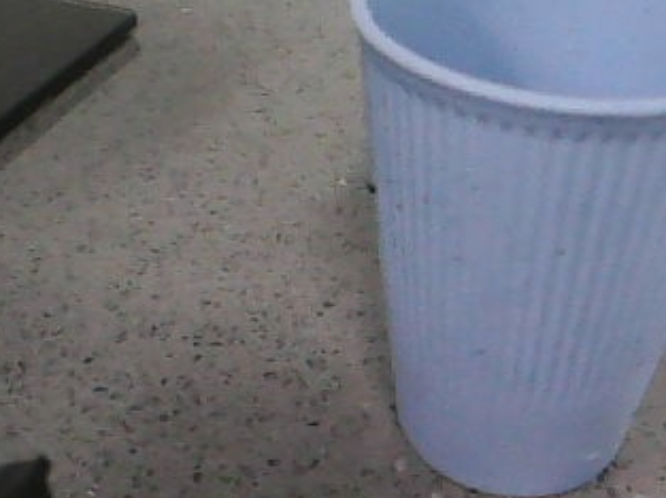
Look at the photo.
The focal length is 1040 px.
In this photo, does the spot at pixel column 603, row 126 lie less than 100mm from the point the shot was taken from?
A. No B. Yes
A.
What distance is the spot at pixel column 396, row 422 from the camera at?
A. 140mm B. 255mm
B.
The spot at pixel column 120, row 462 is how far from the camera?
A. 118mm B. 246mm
B.
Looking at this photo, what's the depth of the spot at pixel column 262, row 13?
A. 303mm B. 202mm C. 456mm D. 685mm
C.
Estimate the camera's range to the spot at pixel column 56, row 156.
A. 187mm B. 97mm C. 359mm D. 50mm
C.
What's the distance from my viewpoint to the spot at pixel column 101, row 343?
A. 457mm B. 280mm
B.
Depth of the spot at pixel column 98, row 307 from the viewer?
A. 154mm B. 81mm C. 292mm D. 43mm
C.
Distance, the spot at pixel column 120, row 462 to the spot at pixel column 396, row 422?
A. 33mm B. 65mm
B.
